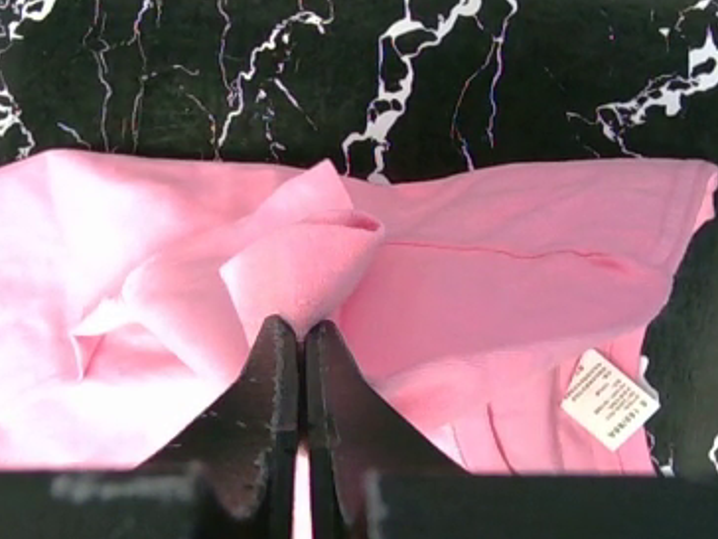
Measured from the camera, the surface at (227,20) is 37 cm away.
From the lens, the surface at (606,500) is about 3 cm away.
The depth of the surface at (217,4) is 37 cm.
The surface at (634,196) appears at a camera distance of 34 cm.
